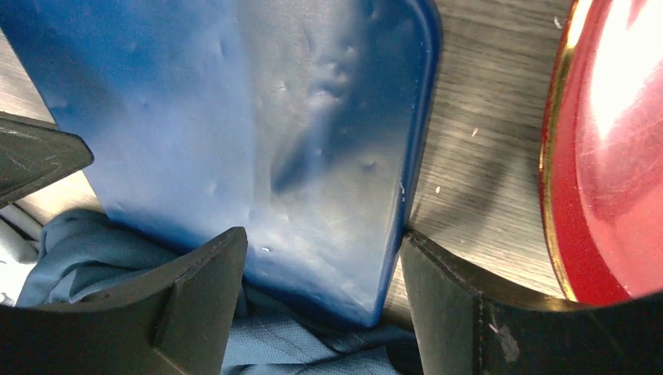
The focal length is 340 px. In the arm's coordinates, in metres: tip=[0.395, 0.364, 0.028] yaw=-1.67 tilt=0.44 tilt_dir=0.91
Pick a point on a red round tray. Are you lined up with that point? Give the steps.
Red round tray: at (601, 148)
Going straight down, the gripper lands at: (323, 226)
Offset right in the picture ≈ 0.085 m
Offset up in the picture ≈ 0.057 m
Picture right, in the arm's axes = (cos(yaw), sin(yaw)) = (cos(-1.67), sin(-1.67)) = (-0.099, -0.995)
Picture up, in the arm's axes = (-sin(yaw), cos(yaw)) = (0.995, -0.099)
Move = offset right * picture right + offset up * picture up = 0.085 * (-0.099, -0.995) + 0.057 * (0.995, -0.099) = (0.048, -0.090) m
Target = tip + move = (0.395, 0.364) + (0.048, -0.090) = (0.443, 0.274) m
Length of the move = sqrt(0.048^2 + (-0.090)^2) = 0.102 m
Lined up (within 0.02 m)? 0.102 >= 0.02, so no
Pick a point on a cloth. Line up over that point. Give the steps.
Cloth: at (93, 254)
Going straight down, the gripper lands at: (323, 226)
Offset right in the picture ≈ -0.151 m
Offset up in the picture ≈ -0.058 m
Picture right, in the arm's axes = (cos(yaw), sin(yaw)) = (cos(-1.67), sin(-1.67)) = (-0.099, -0.995)
Picture up, in the arm's axes = (-sin(yaw), cos(yaw)) = (0.995, -0.099)
Move = offset right * picture right + offset up * picture up = -0.151 * (-0.099, -0.995) + (-0.058) * (0.995, -0.099) = (-0.043, 0.156) m
Target = tip + move = (0.395, 0.364) + (-0.043, 0.156) = (0.352, 0.520) m
Length of the move = sqrt((-0.043)^2 + 0.156^2) = 0.162 m
Already lined up (within 0.02 m)? 0.162 >= 0.02, so no
